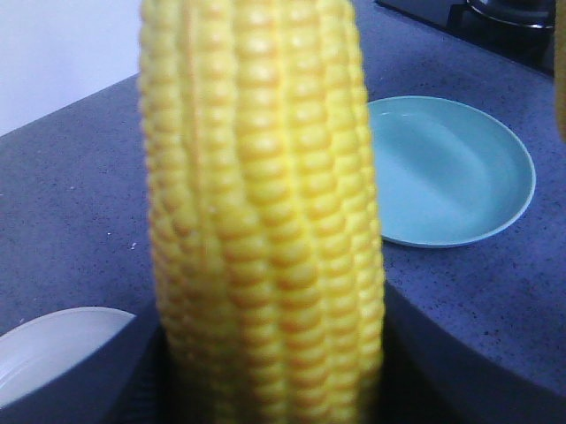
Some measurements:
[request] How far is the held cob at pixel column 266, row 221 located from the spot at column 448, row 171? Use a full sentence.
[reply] A string stretched from the held cob at pixel column 266, row 221 to the spot at column 448, row 171 would measure 40.7 cm.
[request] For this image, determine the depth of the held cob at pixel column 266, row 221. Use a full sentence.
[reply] The camera sees the held cob at pixel column 266, row 221 at a depth of 8.4 cm.
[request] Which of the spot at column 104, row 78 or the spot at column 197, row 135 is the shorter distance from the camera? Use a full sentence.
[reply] When the spot at column 104, row 78 and the spot at column 197, row 135 are compared by distance to the camera, the closer is the spot at column 197, row 135.
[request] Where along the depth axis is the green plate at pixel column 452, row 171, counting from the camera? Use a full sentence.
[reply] Measured from the camera, the green plate at pixel column 452, row 171 is 44.7 cm away.
